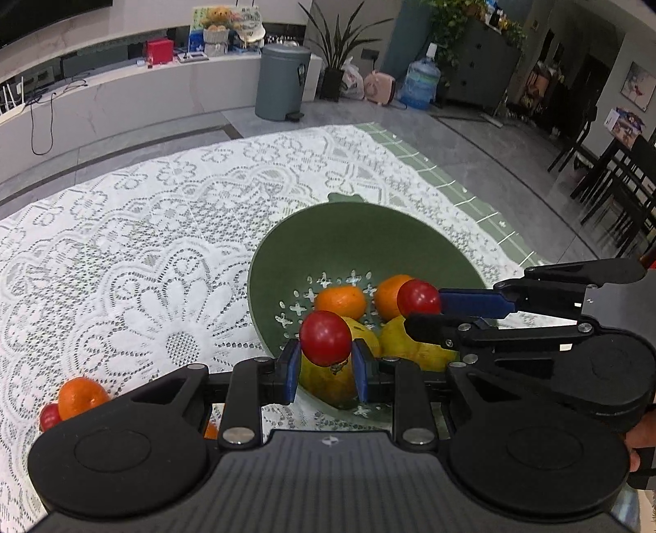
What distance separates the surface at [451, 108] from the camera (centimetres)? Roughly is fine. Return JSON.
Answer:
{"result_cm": 251}
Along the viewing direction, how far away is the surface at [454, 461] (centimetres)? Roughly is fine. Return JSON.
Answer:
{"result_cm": 5}
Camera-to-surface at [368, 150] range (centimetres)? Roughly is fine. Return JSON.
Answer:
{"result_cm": 54}
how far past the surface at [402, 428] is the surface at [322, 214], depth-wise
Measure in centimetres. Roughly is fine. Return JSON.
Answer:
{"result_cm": 20}
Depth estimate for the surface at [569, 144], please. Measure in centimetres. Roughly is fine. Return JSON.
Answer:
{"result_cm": 216}
